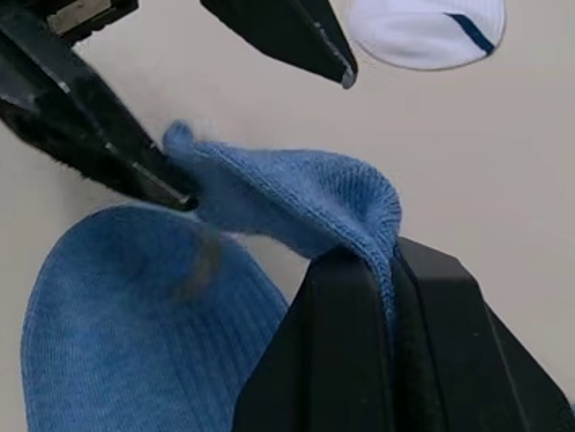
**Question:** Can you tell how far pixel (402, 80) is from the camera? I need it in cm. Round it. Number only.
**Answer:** 30

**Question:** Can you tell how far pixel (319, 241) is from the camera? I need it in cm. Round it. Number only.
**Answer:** 9

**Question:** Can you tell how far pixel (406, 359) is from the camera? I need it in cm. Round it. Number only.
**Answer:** 7

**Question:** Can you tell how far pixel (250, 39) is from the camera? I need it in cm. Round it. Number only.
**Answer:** 16

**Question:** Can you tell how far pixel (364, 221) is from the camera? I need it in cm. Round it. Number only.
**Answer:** 9

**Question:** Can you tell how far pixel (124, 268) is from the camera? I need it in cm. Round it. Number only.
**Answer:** 21

